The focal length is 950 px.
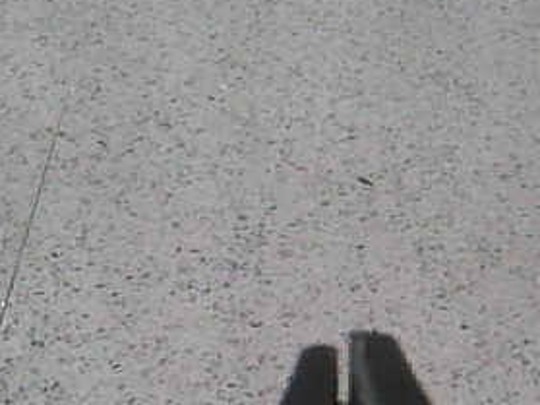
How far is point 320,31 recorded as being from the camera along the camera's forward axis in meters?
0.43

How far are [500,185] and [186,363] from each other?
0.14 metres

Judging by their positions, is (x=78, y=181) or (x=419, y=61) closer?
(x=78, y=181)

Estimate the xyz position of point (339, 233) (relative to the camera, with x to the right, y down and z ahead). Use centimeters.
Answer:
(2.6, 1.1, 34.9)

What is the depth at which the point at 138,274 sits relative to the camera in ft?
1.11

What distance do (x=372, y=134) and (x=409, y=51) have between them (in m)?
0.06

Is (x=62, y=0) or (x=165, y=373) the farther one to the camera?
(x=62, y=0)

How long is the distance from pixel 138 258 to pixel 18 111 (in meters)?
0.10

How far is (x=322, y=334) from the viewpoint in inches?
12.55

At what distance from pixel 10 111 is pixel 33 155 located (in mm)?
30

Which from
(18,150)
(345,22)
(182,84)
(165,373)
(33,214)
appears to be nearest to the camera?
(165,373)

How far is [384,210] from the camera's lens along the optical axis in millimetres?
357

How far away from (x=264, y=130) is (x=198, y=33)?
0.238 ft

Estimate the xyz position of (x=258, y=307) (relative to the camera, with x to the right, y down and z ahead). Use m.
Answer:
(-0.004, 0.035, 0.327)

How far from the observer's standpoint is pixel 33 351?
317 mm

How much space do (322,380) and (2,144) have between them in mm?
306

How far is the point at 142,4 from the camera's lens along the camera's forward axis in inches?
17.68

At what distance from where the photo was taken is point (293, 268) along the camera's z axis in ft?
1.11

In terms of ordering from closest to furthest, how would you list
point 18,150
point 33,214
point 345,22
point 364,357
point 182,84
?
point 364,357 → point 33,214 → point 18,150 → point 182,84 → point 345,22

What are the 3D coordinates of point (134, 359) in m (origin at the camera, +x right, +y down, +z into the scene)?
(-0.043, 0.050, 0.314)

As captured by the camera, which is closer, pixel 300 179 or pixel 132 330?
pixel 132 330

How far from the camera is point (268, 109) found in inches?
15.64

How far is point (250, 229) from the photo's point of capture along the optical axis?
1.150 feet
